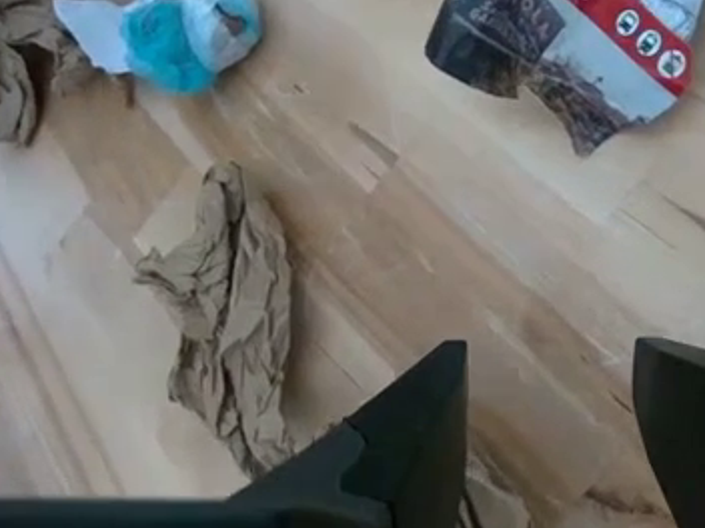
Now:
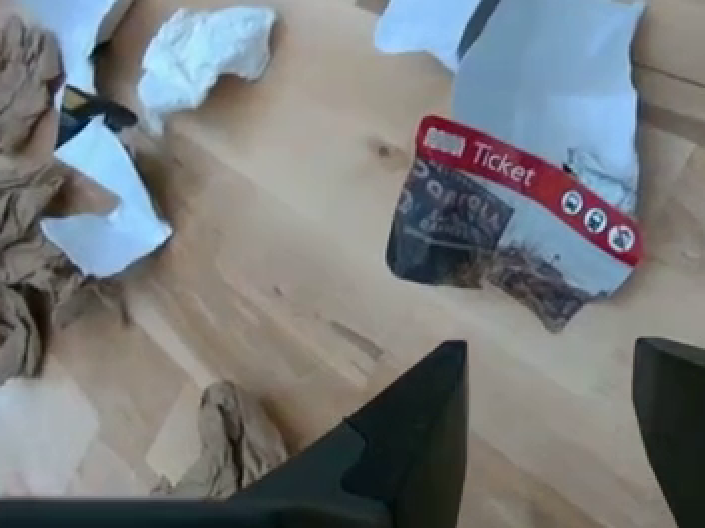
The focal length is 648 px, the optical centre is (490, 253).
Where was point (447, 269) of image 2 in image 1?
[487, 71]
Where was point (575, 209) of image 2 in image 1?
[630, 29]
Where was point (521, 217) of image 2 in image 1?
[571, 31]
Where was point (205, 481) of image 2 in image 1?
[196, 255]
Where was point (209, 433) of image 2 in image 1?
[208, 208]
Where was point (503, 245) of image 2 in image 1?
[547, 58]
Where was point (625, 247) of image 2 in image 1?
[674, 73]
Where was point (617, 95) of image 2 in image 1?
out of view
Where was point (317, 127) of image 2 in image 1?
out of view
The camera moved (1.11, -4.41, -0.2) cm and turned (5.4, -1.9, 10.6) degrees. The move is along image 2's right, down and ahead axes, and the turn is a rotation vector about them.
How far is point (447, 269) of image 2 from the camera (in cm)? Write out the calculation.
Same point in image 1: (487, 71)
Lens distortion: small
Corrected for the turn = (487, 71) rotated by (-5.4, 1.9, -10.6) degrees = (481, 137)
Disparity in y = 137 - 269 = -132 px
Pixels from centre = 137 - 253 = -116 px
Depth = (focal length · move down - pixels from centre · move ahead) / disparity = (648 · (-4.41) - (-116) · (-0.2)) / (-132) = (-2857.68 - 23.2) / (-132) = -2880.88 / (-132) = 21.8 cm
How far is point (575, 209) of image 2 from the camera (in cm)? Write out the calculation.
Same point in image 1: (630, 29)
Lens distortion: small
Corrected for the turn = (630, 29) rotated by (-5.4, 1.9, -10.6) degrees = (611, 71)
Disparity in y = 71 - 209 = -138 px
Pixels from centre = 71 - 253 = -182 px
Depth = (focal length · move down - pixels from centre · move ahead) / disparity = (648 · (-4.41) - (-182) · (-0.2)) / (-138) = (-2857.68 - 36.4) / (-138) = -2894.08 / (-138) = 21.0 cm
